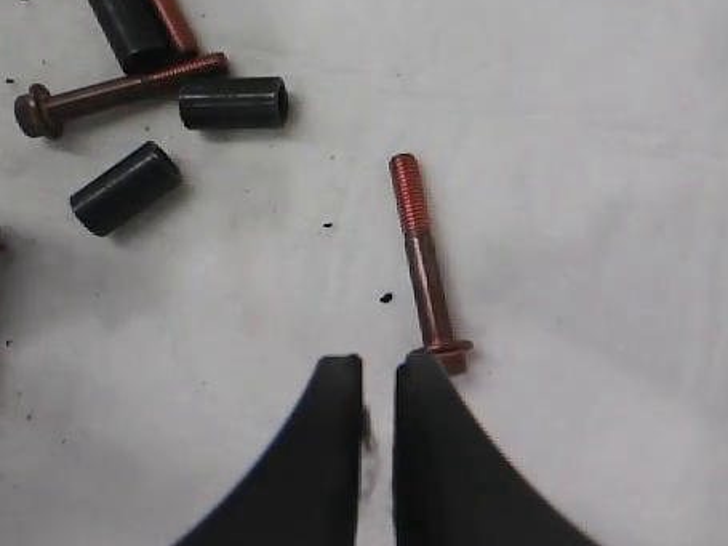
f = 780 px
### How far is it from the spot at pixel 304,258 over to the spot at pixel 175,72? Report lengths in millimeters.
Approximately 81 millimeters

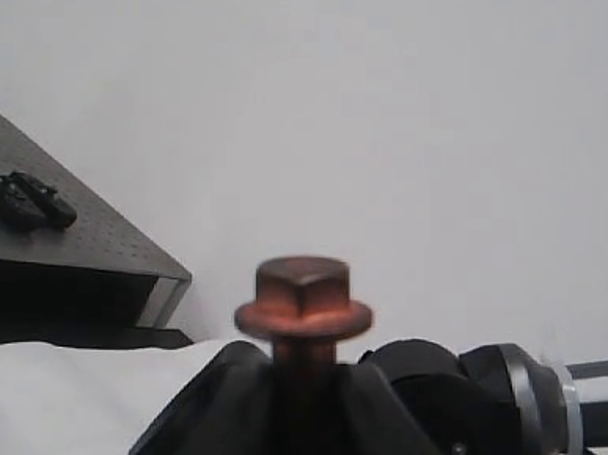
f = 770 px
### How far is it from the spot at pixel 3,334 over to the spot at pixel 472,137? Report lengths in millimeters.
Approximately 525 millimeters

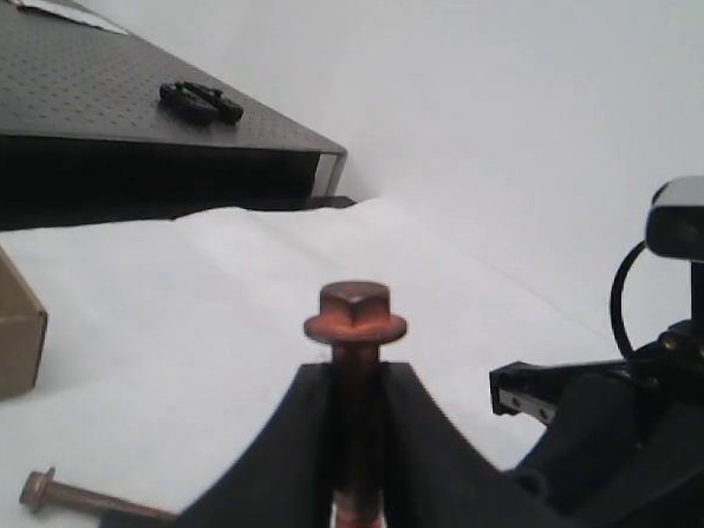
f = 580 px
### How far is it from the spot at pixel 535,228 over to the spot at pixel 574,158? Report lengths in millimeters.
Approximately 98 millimeters

